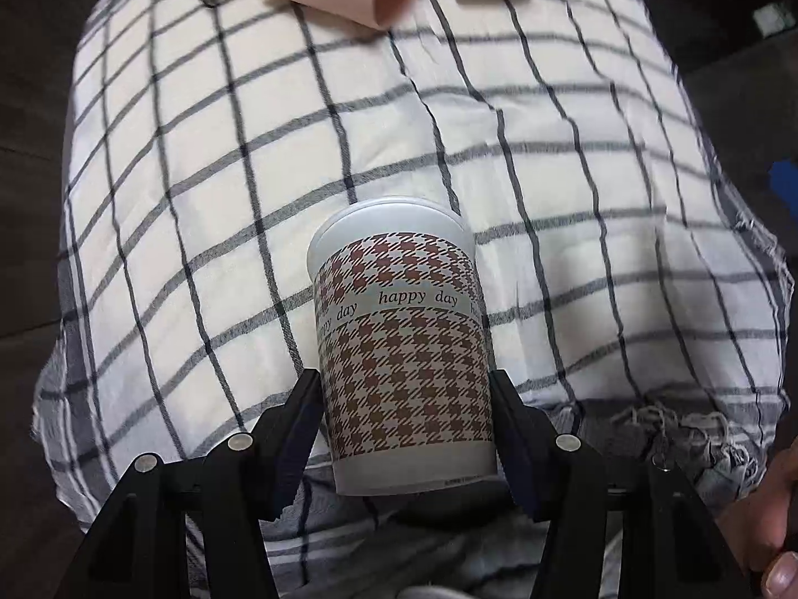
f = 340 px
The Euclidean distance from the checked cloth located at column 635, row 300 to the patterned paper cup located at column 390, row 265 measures 214 millimetres.
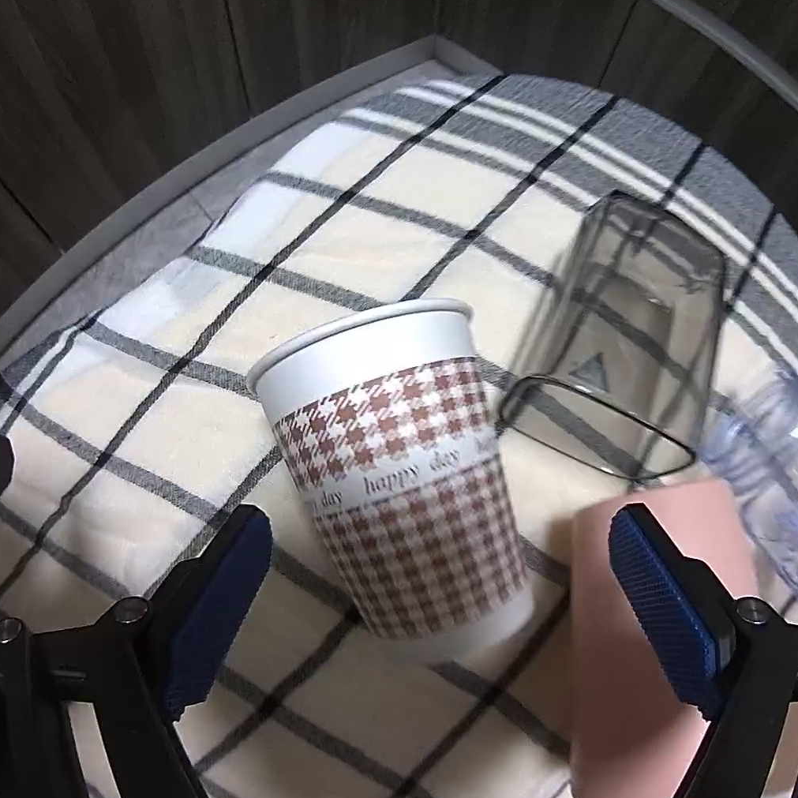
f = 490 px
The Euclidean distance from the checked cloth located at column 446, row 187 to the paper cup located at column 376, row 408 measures 145 millimetres.
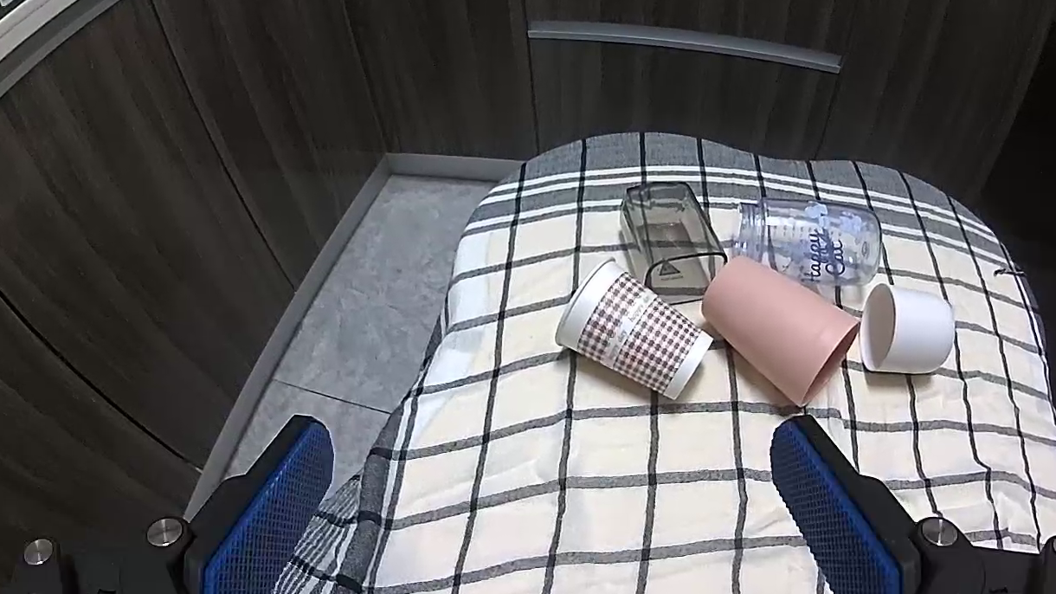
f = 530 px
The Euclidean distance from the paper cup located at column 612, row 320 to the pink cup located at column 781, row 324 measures 115 millimetres.
